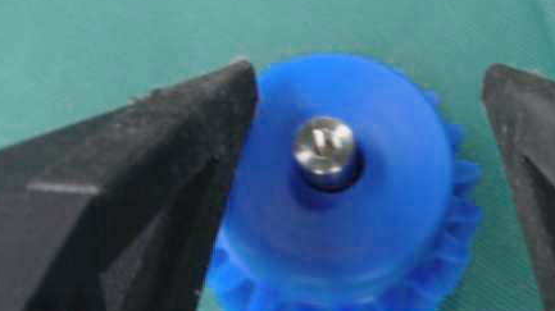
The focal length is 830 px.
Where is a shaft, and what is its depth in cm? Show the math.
Location: (324, 145)
Edges: (326, 117), (326, 191)
Size in the image = 191 - 117 = 74 px
Physical size ≈ 1.5 cm
Distance = focal length * physical size / size in the image = 830 * 1.5 / 74 = 16.8 cm
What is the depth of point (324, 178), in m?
0.161
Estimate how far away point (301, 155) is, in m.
0.162
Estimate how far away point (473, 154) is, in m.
0.219
